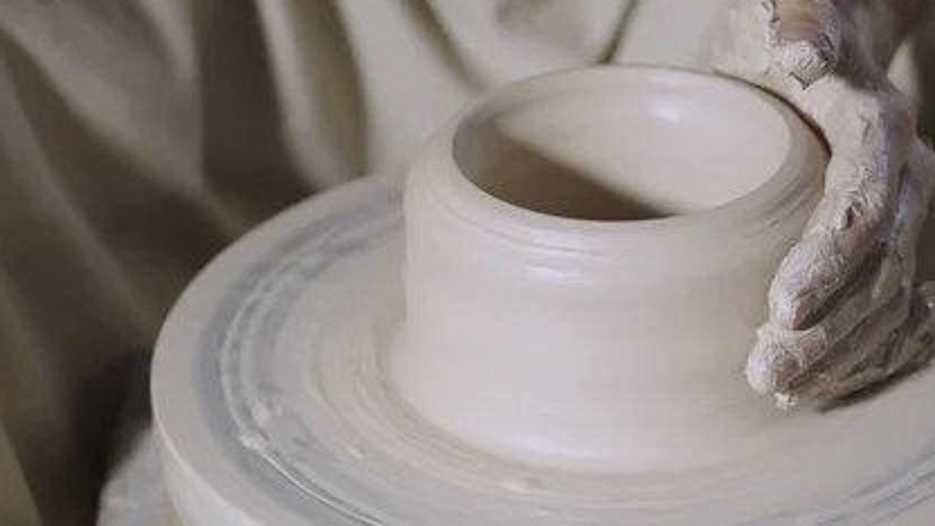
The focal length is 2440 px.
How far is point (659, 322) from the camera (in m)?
0.870
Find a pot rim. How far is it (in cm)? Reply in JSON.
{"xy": [621, 232], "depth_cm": 85.9}
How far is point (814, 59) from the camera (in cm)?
90.4
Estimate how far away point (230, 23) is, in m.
1.130
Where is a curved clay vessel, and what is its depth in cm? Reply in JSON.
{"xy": [601, 266], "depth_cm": 85.7}
